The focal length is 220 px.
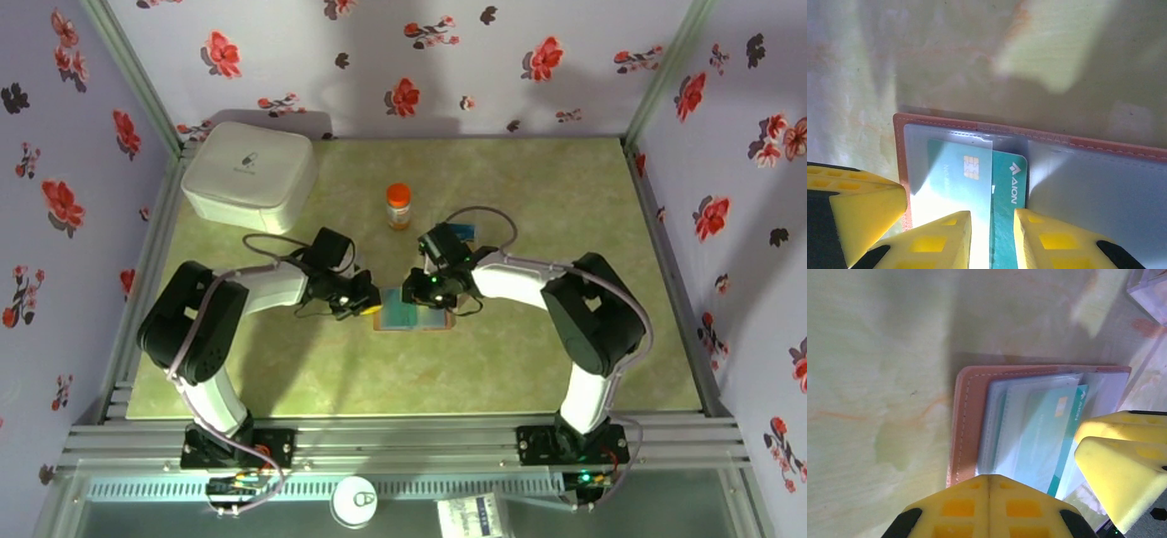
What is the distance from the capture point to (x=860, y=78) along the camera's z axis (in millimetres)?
149

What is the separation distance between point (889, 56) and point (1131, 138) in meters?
0.131

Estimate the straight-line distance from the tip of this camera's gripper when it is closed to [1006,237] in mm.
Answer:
20

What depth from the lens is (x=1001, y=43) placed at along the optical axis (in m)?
0.092

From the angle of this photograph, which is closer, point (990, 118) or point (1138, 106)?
point (1138, 106)

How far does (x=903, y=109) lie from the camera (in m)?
0.133

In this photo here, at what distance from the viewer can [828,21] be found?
153 mm

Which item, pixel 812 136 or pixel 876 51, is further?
pixel 812 136

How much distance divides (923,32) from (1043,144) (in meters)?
0.083

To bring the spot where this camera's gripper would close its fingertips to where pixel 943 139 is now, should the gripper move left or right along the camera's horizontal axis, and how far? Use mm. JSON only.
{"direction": "left", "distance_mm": 26}

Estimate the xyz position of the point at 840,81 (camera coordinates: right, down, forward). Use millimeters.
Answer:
(-111, -40, 163)

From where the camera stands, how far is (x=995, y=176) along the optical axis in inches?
4.02

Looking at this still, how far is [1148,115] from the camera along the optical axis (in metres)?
0.072

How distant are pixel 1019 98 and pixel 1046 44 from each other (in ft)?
0.077

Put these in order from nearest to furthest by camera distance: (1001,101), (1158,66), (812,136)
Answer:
(1158,66) → (1001,101) → (812,136)

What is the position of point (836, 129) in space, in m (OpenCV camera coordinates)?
(-0.127, -0.005, 0.181)

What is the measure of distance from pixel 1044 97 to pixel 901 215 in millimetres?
102

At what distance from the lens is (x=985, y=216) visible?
4.32 inches

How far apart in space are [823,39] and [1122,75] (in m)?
0.198

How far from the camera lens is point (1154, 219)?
7.6cm

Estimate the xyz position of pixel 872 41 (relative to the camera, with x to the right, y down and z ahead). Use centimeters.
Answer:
(-7.2, -5.8, 13.4)

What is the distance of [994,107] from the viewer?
3.96 inches

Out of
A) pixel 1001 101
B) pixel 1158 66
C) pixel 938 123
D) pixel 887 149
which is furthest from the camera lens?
pixel 887 149

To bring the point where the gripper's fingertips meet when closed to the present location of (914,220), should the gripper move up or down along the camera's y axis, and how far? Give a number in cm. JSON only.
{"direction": "down", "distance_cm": 2.1}

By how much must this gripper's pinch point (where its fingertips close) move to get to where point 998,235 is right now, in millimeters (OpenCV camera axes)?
(3, 14, 16)

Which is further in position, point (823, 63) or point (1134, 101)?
point (823, 63)
